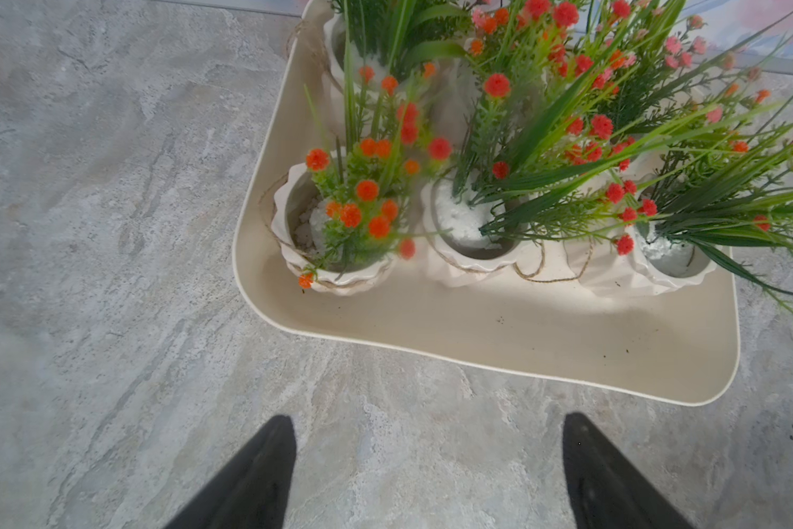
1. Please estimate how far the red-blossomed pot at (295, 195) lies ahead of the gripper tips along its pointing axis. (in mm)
148
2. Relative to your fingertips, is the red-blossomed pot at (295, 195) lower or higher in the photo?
higher
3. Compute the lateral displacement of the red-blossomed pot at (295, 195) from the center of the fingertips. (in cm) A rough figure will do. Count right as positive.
-8
